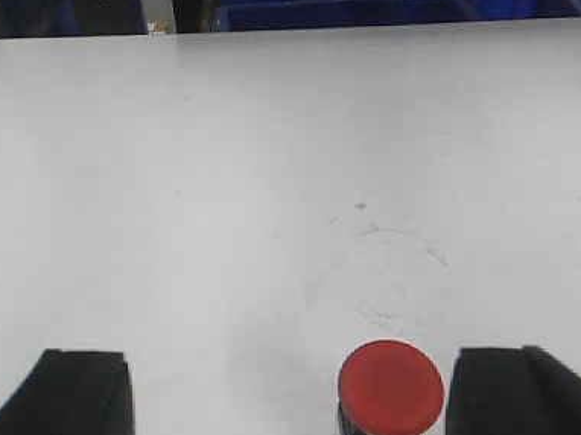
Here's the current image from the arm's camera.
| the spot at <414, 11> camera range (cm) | 109 |
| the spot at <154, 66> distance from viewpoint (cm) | 51 |
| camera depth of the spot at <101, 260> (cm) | 40 |
